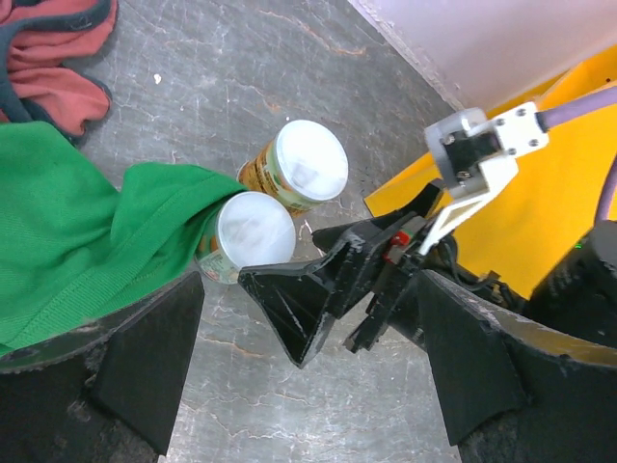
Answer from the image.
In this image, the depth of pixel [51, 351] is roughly eight centimetres.
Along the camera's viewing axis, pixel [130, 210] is twenty-eight centimetres out.
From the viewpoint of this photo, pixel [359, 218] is forty-six centimetres away.
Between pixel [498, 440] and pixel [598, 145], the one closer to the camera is pixel [498, 440].
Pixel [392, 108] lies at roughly fifty-six centimetres from the camera.
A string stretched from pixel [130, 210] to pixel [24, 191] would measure six centimetres.
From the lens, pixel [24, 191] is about twenty-four centimetres away.
